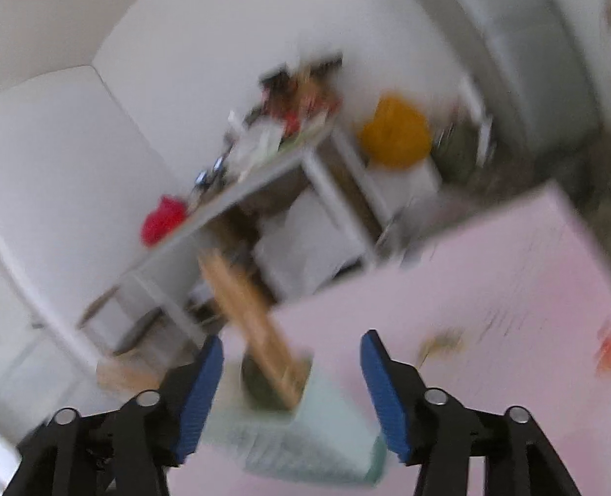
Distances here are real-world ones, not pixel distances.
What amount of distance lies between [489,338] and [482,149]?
5.783 ft

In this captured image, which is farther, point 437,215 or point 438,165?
point 438,165

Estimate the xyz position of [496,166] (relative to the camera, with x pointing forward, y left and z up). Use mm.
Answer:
(1488, -1134, 494)

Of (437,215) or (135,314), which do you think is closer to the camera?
(437,215)

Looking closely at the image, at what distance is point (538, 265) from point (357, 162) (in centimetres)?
116.6

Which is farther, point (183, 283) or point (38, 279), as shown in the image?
point (183, 283)

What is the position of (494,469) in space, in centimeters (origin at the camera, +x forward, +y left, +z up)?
(5.2, -5.2, -5.7)

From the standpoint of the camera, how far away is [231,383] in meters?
0.220

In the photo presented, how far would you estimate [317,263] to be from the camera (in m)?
1.600

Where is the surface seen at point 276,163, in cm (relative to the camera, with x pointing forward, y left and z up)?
(92.0, 8.9, 26.4)

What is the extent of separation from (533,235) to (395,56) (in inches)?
70.73

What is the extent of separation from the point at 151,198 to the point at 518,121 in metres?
2.649

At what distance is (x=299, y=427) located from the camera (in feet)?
0.557

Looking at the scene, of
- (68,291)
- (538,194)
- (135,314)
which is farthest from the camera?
(135,314)

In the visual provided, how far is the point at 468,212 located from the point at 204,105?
201.2 cm

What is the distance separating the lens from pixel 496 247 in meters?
0.368

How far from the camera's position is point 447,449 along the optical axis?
5.4 cm

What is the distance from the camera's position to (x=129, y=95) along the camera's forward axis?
219.6 centimetres

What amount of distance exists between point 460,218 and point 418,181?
0.464 m

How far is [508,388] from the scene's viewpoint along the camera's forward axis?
20.9cm

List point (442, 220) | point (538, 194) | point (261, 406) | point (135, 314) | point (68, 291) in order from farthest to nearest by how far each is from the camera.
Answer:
point (135, 314) → point (68, 291) → point (442, 220) → point (538, 194) → point (261, 406)

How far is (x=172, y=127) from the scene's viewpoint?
2275 mm

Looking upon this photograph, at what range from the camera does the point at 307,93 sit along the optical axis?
5.277 feet
